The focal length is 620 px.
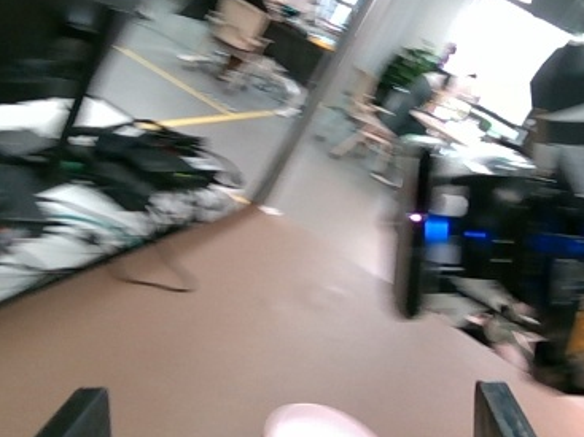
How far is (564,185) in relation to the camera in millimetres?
366

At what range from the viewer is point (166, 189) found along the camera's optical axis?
1.278 metres

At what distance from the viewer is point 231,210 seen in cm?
143.9

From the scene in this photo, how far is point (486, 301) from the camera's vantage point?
37.1cm

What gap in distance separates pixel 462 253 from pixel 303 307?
83.3 cm

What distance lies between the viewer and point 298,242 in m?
1.468

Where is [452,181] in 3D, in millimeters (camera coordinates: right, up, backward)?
(100, 23, -377)

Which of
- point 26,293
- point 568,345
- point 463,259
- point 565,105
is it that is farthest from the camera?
point 26,293

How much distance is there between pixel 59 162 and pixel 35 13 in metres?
0.259

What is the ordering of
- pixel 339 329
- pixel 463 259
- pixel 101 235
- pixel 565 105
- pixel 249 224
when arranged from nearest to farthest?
pixel 463 259, pixel 565 105, pixel 101 235, pixel 339 329, pixel 249 224

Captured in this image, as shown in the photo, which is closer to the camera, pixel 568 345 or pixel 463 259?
pixel 568 345

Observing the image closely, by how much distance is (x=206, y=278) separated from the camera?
1.097 meters

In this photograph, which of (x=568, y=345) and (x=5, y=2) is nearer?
(x=568, y=345)

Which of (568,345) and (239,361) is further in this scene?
(239,361)

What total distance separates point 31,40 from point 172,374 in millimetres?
552

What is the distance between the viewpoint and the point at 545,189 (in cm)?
36.6

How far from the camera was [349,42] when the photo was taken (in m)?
1.312

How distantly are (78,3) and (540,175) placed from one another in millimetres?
871

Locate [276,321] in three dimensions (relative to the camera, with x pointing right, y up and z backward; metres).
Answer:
(-0.025, -0.175, -1.085)

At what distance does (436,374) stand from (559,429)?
11.38 inches

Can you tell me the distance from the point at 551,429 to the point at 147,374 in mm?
846

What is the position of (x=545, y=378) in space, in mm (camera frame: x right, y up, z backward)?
(129, -82, -313)

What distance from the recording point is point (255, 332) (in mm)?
1021
